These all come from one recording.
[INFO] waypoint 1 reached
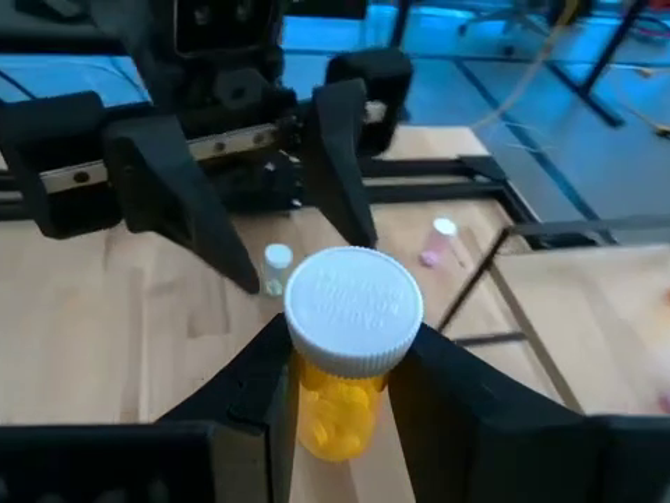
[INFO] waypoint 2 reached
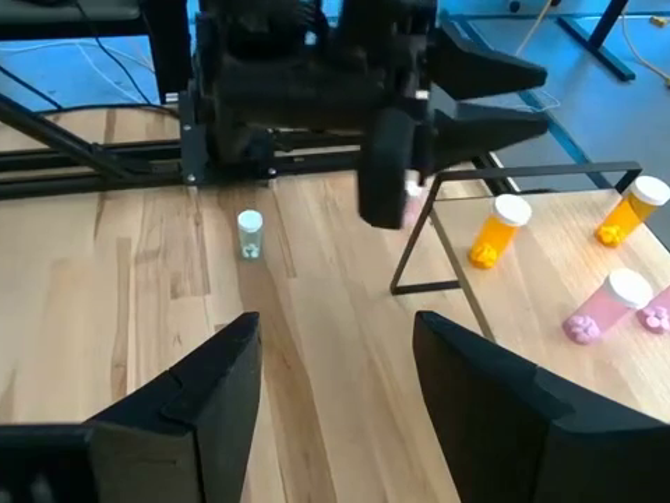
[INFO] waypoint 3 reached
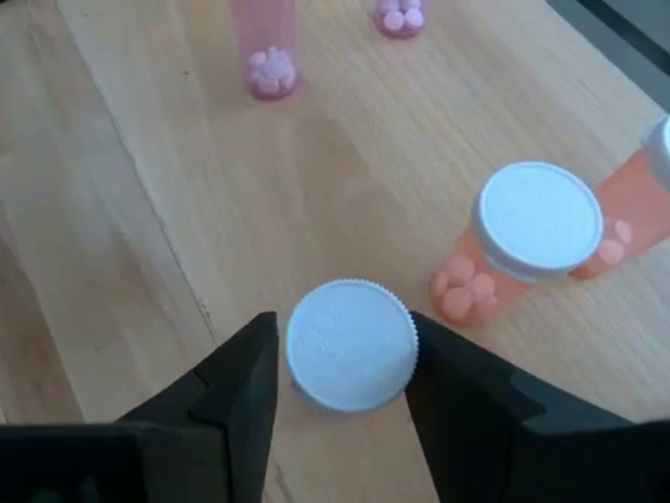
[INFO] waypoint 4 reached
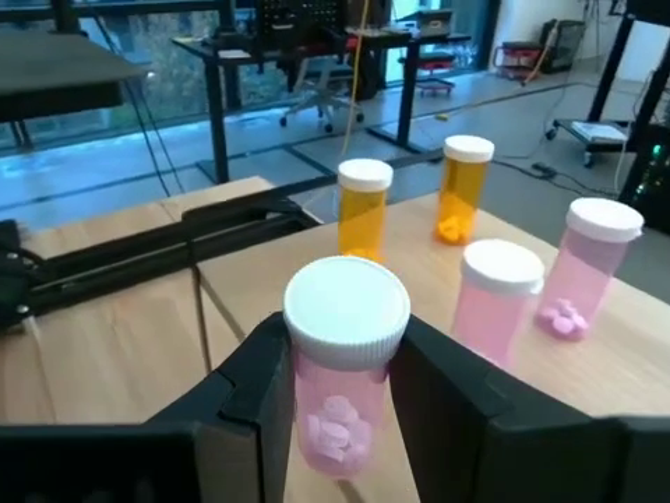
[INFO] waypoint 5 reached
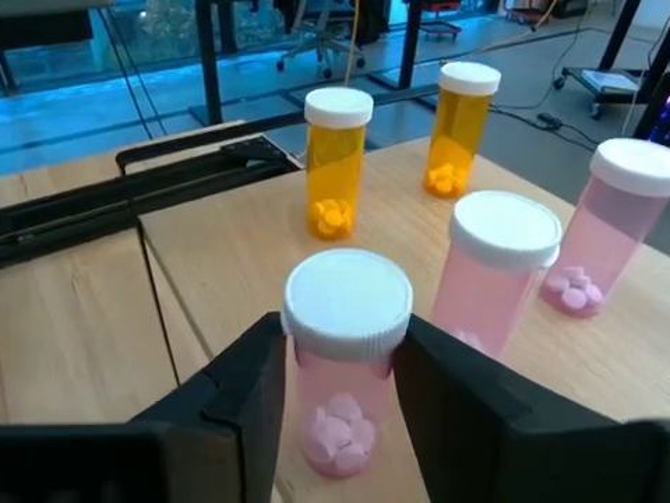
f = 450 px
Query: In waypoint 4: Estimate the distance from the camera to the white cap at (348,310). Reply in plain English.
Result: Along the camera's viewing axis, the white cap at (348,310) is 0.09 m out.
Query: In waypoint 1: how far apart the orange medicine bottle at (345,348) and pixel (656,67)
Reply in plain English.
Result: In the real scene, the orange medicine bottle at (345,348) and pixel (656,67) are separated by 4.26 m, point to point.
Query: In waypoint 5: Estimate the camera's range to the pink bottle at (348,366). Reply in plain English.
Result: The pink bottle at (348,366) lies at roughly 0.09 m from the camera.
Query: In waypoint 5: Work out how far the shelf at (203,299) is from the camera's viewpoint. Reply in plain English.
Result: Relative to the camera, the shelf at (203,299) sits at a depth of 0.17 m.
